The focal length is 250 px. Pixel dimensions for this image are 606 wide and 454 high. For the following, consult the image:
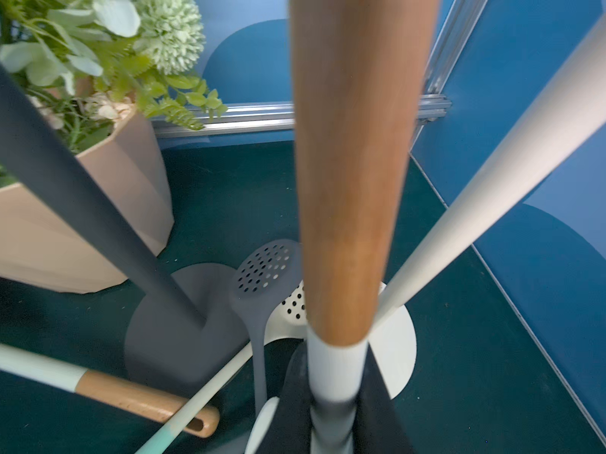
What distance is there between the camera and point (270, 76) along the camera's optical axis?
15.64 inches

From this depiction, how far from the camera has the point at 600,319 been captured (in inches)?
11.21

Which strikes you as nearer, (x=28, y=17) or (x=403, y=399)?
(x=28, y=17)

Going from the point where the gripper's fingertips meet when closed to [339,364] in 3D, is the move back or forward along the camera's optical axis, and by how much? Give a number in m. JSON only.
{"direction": "back", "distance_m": 0.033}

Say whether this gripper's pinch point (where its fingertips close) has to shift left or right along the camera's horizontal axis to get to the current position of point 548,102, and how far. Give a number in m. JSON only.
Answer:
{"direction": "right", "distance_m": 0.067}

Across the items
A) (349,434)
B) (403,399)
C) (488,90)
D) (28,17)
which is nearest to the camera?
(349,434)

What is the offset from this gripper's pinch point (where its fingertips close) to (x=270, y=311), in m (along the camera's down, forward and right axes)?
(0.036, 0.175, -0.041)

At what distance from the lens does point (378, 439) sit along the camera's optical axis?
0.06 metres

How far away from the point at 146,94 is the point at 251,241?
20.7 cm

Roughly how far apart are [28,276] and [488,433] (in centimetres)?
48.3

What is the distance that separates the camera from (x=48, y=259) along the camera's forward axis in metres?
0.25

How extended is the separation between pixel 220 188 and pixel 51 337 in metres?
0.24

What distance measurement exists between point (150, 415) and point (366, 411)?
0.854 feet

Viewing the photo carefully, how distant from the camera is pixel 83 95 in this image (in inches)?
8.23

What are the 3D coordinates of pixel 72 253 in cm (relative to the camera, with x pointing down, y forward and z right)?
(2.2, 25.3, -21.0)

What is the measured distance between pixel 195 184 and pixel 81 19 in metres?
0.27

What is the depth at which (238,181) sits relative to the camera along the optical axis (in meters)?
0.43

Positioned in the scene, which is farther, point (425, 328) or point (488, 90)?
point (488, 90)

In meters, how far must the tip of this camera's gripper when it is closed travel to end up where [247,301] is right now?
0.19

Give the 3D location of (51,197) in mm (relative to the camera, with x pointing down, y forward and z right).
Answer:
(-12, 114, -104)

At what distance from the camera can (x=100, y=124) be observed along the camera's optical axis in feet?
0.72

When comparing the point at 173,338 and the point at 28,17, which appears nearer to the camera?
the point at 28,17

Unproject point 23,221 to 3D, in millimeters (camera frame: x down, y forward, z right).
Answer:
(-4, 205, -206)

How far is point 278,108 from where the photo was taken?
40.6 centimetres

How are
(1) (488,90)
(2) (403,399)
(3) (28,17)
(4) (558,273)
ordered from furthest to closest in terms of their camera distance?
(1) (488,90), (4) (558,273), (2) (403,399), (3) (28,17)

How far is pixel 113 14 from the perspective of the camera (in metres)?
0.16

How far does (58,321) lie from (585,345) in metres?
0.63
